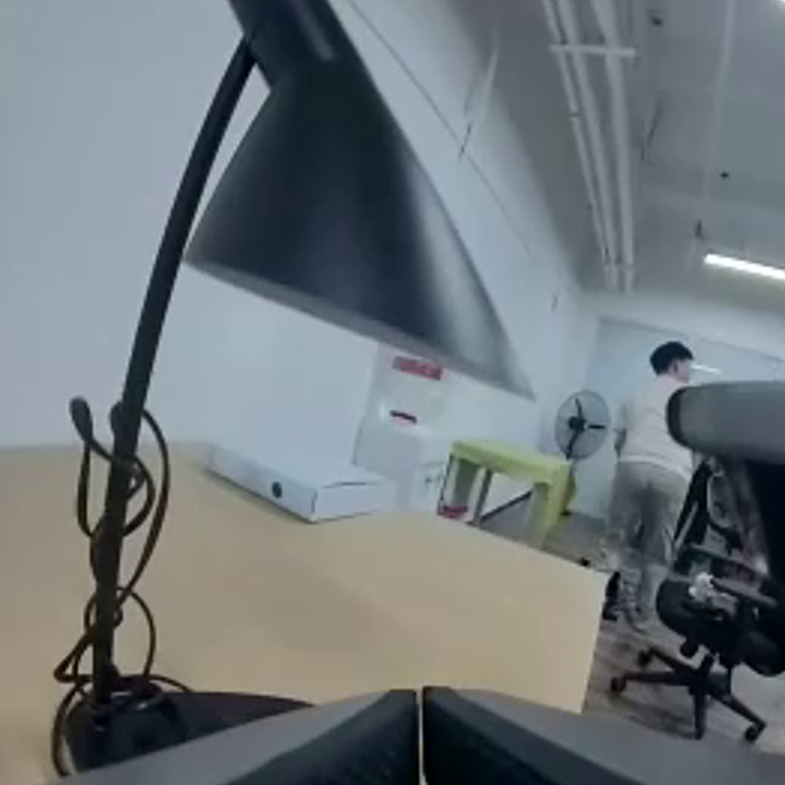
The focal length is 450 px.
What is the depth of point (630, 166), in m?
2.401
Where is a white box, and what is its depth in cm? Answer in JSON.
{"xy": [319, 492], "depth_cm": 72.8}
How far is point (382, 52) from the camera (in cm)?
120.3
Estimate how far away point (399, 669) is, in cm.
40.9
